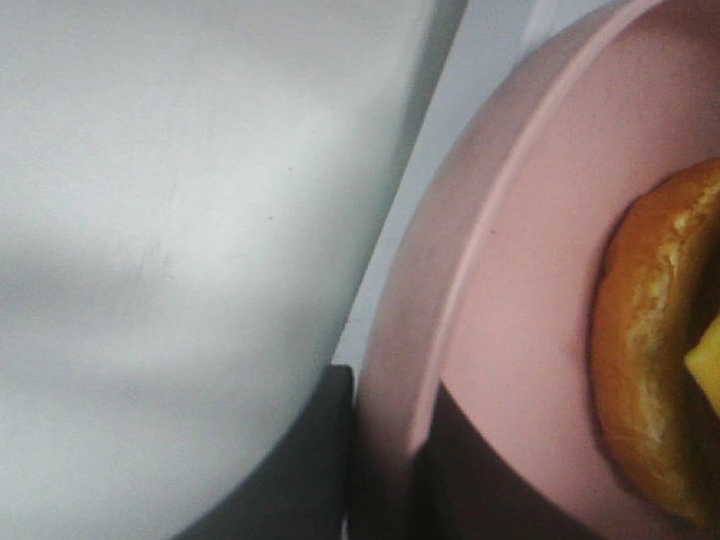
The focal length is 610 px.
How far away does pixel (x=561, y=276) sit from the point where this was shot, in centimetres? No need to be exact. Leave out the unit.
16
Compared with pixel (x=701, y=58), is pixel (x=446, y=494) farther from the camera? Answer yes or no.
no
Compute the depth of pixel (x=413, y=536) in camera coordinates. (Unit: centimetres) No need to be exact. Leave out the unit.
9
